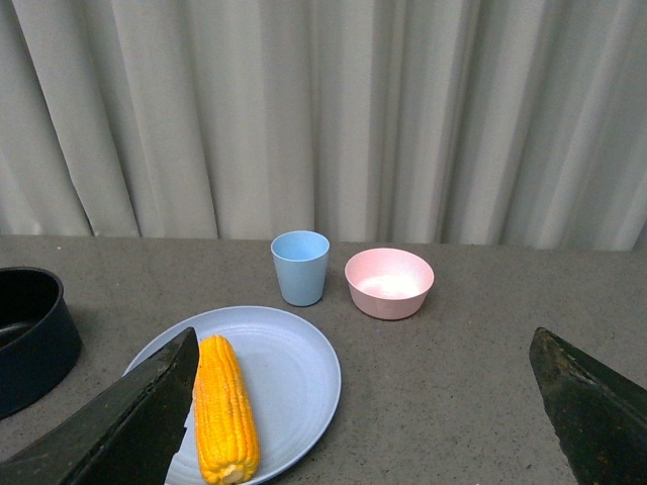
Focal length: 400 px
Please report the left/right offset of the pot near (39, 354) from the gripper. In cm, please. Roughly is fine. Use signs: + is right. -30
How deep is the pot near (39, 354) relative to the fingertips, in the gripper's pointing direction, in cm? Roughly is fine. 22
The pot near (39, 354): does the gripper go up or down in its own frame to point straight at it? down
